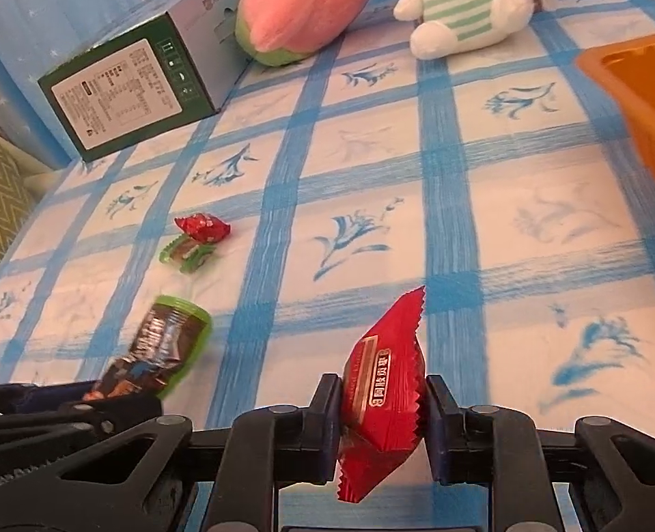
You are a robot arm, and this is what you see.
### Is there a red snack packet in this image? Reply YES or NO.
YES

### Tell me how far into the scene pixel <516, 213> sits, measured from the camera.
about 0.273 m

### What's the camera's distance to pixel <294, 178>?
about 0.374 m

